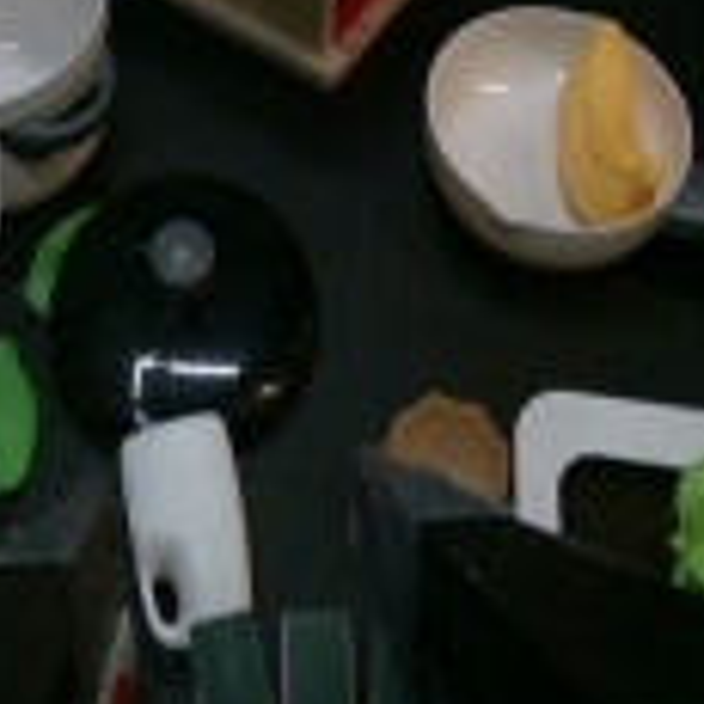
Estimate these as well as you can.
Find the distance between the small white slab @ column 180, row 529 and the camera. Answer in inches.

11.0 in

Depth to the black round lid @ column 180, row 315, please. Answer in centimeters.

32.1 cm

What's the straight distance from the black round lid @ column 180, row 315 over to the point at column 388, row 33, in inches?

6.1 in

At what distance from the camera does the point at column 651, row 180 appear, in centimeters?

34.8 cm

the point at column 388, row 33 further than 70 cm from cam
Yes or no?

no

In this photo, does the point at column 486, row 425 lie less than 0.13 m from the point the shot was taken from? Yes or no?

no

